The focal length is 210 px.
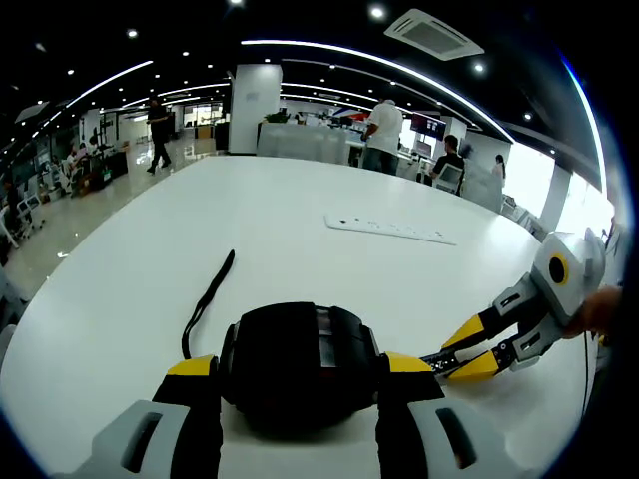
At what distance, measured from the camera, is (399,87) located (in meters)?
4.006

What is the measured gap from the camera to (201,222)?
308 millimetres

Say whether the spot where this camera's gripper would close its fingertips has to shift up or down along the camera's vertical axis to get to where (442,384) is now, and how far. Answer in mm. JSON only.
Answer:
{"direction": "down", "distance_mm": 60}

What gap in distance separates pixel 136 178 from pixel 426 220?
4.418 m

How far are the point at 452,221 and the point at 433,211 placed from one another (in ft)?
0.220

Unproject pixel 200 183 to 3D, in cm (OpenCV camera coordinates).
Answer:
(-27.4, -18.0, 46.8)

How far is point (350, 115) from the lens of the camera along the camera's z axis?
195.87 inches

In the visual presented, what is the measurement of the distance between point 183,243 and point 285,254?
144 mm

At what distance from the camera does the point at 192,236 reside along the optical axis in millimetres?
274

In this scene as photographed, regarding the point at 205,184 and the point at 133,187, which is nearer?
the point at 205,184

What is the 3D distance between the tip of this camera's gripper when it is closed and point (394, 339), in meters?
0.105

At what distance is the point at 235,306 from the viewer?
189mm

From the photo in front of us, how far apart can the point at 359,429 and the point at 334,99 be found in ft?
22.435

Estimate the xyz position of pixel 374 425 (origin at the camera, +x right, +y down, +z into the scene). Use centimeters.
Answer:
(4.8, 12.5, 11.1)

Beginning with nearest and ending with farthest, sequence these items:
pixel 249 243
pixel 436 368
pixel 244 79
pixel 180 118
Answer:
pixel 436 368, pixel 249 243, pixel 244 79, pixel 180 118

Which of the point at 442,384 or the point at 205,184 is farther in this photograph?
the point at 205,184

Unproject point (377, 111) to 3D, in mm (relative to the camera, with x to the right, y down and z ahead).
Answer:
(1078, -2211, 2614)

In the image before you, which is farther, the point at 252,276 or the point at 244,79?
the point at 244,79

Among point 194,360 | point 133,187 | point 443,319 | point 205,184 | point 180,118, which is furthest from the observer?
point 180,118

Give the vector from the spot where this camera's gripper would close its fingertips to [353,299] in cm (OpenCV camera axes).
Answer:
(4.5, -0.9, 10.3)

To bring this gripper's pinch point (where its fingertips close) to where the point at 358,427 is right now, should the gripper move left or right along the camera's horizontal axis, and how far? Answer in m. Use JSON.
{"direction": "right", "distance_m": 0.032}

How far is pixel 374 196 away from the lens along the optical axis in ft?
1.779

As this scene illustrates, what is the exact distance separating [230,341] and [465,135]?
296.03 inches

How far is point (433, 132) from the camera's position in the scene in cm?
383.2

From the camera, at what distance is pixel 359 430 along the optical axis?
108 millimetres

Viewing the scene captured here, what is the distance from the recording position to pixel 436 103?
157.77 inches

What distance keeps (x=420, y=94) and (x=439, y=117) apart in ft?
4.103
